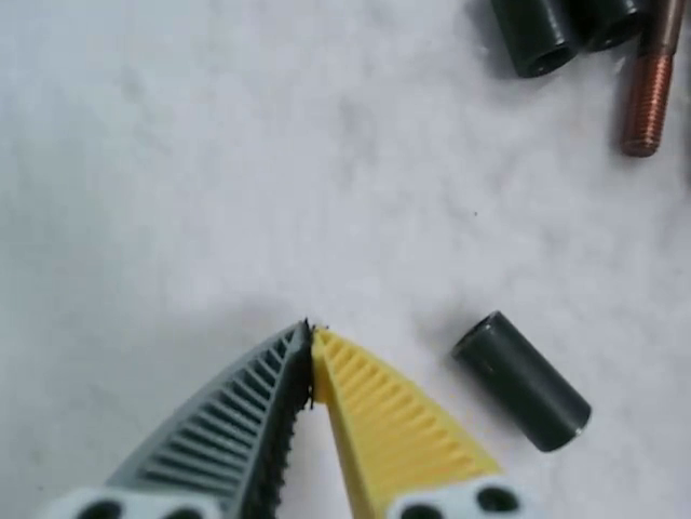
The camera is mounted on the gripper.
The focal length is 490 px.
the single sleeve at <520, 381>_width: 0.016 m
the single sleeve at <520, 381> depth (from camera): 0.123 m
